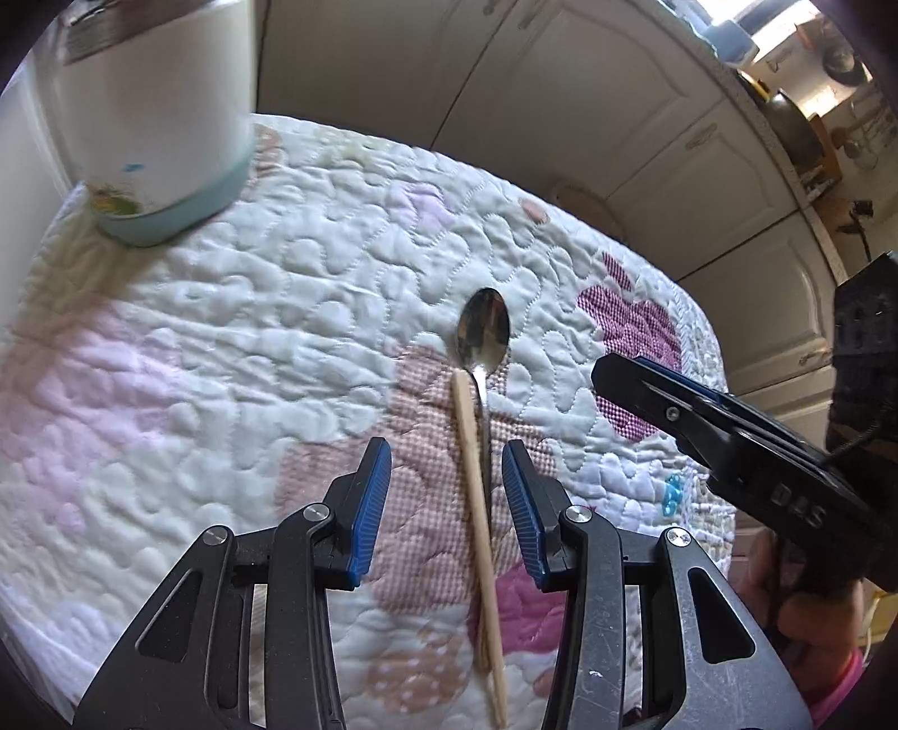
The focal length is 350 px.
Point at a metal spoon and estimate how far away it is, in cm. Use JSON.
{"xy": [481, 333], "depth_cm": 16.2}
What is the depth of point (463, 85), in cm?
54.0
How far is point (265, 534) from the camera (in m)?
0.073
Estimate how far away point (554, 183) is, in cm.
75.8
